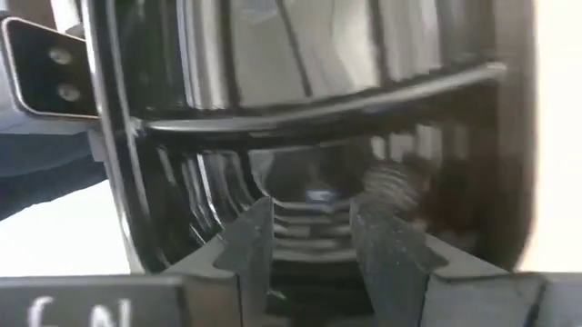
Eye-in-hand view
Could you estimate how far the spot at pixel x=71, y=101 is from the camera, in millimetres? 137 millimeters
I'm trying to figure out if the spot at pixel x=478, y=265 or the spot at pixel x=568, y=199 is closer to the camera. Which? The spot at pixel x=478, y=265
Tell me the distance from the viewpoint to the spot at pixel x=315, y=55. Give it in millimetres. 148 millimeters
